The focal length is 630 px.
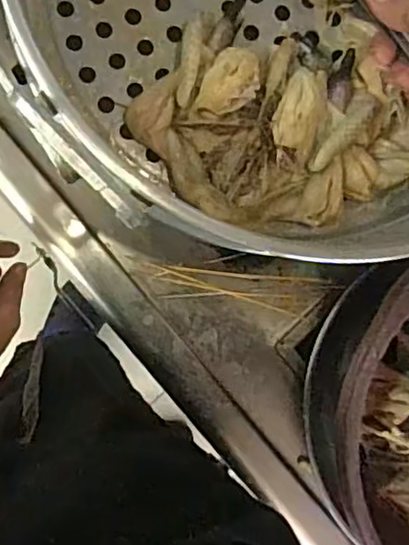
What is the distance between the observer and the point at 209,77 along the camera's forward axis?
434 millimetres

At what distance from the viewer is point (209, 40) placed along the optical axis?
0.436 m

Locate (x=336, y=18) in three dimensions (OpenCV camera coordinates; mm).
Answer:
(103, -199, 480)

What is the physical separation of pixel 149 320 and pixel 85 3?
0.980ft

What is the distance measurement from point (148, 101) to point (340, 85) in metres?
0.139

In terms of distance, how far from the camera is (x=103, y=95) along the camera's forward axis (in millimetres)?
446

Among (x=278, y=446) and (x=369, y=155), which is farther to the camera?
(x=278, y=446)

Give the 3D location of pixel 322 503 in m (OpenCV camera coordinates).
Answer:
(0.113, 0.222, 0.652)

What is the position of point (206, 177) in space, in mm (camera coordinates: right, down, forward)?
(1, -68, 445)

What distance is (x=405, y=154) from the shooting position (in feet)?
1.555

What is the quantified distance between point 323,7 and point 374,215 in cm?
16.6

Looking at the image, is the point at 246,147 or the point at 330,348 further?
the point at 330,348

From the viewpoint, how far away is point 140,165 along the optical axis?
1.490 feet

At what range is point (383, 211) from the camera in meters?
0.492

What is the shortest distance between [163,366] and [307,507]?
0.201 meters

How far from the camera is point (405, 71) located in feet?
1.226

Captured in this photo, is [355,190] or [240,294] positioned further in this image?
[240,294]

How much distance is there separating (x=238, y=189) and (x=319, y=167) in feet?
0.192

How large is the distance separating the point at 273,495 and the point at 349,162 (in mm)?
355

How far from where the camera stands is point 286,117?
1.407 feet

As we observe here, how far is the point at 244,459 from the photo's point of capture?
64.0cm

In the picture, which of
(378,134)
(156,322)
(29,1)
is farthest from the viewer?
(156,322)

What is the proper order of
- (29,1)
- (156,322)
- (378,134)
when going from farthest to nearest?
(156,322), (378,134), (29,1)
